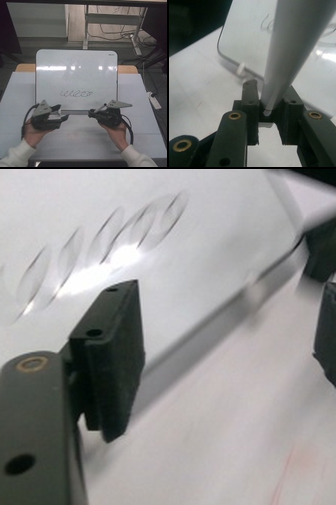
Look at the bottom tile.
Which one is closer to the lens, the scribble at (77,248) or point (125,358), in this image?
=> point (125,358)
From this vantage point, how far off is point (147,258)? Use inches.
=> approximately 9.1 inches
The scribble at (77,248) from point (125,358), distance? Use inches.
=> approximately 5.6 inches
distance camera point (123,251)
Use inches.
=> approximately 8.8 inches
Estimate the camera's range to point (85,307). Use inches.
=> approximately 8.1 inches
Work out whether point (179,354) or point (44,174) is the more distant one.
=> point (179,354)
